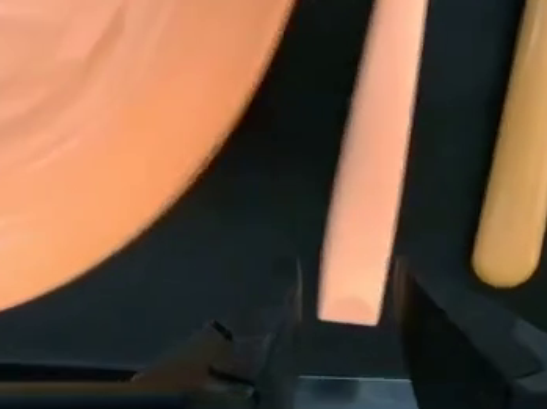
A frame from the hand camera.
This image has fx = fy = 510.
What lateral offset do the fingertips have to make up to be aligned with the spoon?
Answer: Right by 0.050 meters
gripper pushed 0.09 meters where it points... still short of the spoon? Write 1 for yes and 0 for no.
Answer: 0
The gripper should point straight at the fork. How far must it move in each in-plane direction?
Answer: Right by 0.006 meters / up by 0.029 meters
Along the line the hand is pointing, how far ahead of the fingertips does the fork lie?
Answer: 0.029 meters
